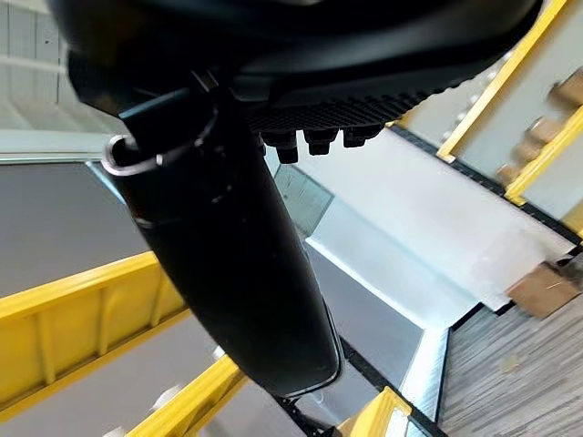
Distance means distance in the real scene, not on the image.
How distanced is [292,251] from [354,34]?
0.042 metres

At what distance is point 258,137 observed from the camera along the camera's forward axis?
85 millimetres

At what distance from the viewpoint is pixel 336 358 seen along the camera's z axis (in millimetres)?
83

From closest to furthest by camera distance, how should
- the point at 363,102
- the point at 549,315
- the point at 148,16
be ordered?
the point at 148,16 < the point at 363,102 < the point at 549,315

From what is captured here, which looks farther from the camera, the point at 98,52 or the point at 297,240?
the point at 297,240

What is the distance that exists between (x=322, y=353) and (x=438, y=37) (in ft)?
0.245

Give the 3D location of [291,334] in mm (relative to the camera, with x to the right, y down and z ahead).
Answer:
(1, 27, 68)

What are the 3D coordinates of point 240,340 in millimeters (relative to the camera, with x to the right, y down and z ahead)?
(-12, 28, 66)

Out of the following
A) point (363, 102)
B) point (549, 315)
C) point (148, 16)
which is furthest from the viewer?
point (549, 315)

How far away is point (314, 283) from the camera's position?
0.235ft

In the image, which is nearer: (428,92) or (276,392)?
(428,92)

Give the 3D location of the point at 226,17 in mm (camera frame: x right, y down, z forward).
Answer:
(-9, -31, 41)

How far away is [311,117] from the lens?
0.068 metres

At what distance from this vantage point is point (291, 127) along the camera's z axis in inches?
2.89

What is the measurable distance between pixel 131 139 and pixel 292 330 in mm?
54

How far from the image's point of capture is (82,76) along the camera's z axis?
0.048m

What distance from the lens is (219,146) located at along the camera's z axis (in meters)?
0.049

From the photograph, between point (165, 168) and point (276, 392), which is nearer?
point (165, 168)

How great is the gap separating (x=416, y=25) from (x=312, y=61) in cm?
1.7

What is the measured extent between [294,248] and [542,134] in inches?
72.47

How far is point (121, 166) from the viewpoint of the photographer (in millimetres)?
50

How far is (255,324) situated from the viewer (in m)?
0.064
